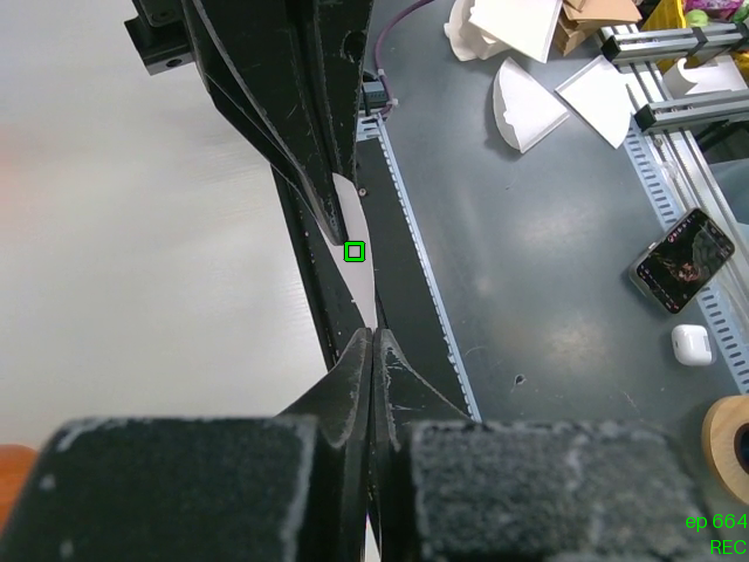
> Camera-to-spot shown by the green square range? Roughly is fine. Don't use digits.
Nineteen centimetres
